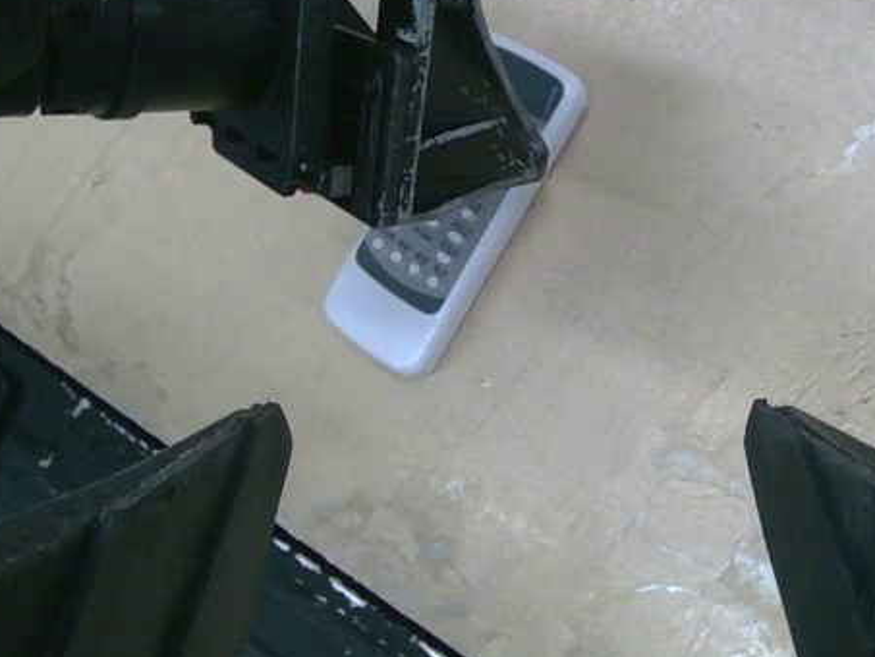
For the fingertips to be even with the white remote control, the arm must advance 138 millimetres.
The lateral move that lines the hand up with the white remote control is 40 millimetres to the left.
